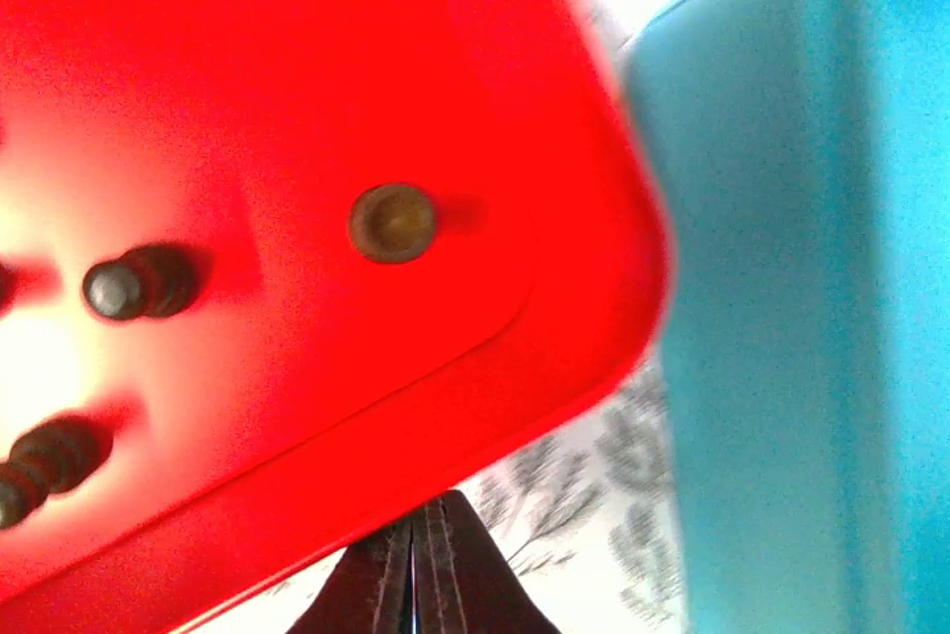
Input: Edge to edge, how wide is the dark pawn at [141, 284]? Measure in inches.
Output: About 0.5 inches.
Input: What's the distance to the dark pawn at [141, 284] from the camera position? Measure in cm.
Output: About 10.9 centimetres.
